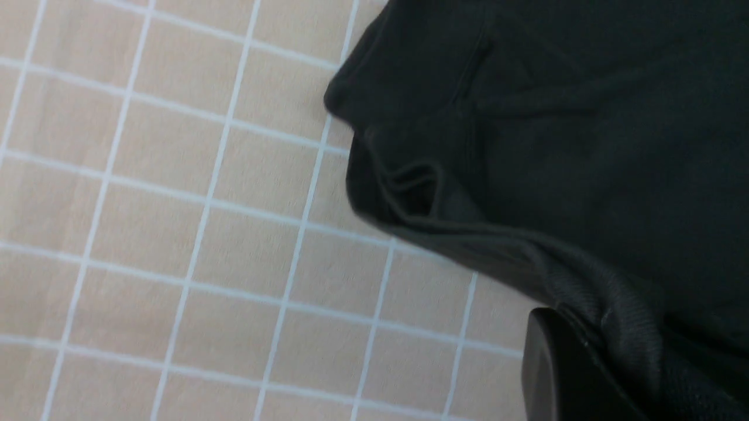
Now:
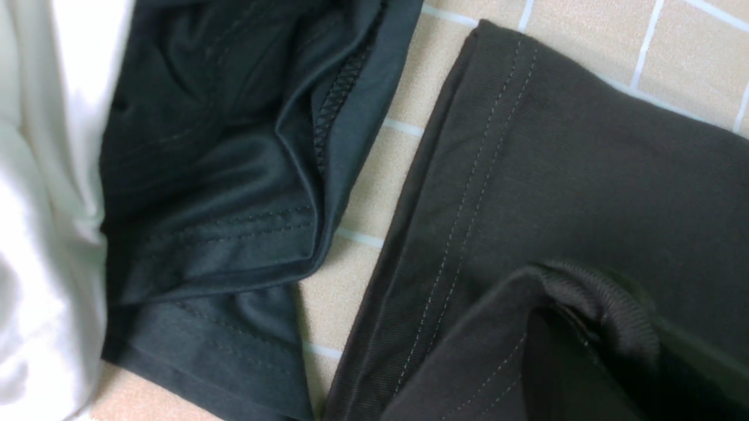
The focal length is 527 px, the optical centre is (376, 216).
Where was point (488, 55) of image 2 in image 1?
out of view
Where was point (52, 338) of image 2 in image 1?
out of view
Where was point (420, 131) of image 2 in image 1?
out of view
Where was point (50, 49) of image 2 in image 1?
out of view
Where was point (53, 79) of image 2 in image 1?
out of view
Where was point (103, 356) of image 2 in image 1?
out of view
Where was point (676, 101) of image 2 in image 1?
out of view
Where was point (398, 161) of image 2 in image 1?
out of view
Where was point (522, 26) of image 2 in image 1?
out of view
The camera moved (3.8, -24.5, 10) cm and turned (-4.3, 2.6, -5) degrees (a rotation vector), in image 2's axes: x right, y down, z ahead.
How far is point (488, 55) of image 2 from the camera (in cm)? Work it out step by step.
Match in image 1: out of view, so can't triangulate
Depth by eye ≈ 16.7 cm
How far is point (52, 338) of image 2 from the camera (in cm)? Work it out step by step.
Match in image 1: out of view, so can't triangulate
Depth by eye ≈ 12.6 cm
